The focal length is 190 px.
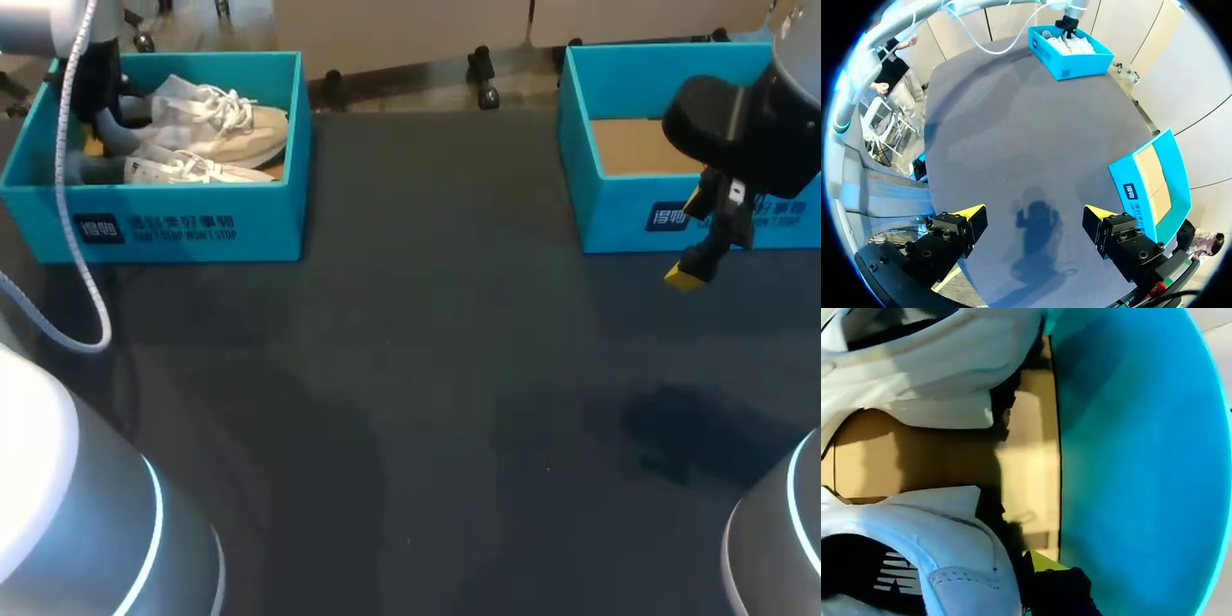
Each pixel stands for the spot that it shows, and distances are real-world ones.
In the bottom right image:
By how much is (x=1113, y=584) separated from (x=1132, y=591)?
0.060ft

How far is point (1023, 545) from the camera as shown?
149mm

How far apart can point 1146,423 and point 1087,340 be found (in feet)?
0.257

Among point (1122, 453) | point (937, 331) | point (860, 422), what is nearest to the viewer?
point (937, 331)

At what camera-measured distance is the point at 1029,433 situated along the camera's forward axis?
0.157 meters

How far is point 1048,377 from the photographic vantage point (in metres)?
0.166

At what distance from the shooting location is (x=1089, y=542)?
0.385 ft

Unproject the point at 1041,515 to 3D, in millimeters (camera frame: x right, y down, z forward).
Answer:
(13, 44, 155)

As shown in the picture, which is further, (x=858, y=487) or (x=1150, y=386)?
(x=858, y=487)

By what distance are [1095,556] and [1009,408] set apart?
12.9 centimetres

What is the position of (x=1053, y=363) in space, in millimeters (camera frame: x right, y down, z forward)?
(27, -97, 168)

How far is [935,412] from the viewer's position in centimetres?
11.4

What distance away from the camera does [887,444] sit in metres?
0.124

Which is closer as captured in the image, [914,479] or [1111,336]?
[1111,336]

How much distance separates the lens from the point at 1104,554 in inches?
3.94

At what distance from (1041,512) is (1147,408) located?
0.377ft

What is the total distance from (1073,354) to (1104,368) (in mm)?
43

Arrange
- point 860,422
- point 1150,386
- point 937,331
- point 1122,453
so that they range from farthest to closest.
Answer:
point 860,422 > point 1122,453 > point 1150,386 > point 937,331

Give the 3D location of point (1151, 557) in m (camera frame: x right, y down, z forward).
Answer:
(0.059, 0.042, 0.065)

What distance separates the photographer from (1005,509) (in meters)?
0.147

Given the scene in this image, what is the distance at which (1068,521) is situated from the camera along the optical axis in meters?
0.147

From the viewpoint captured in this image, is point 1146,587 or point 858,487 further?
point 858,487

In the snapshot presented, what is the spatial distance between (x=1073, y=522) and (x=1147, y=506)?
2.93 inches
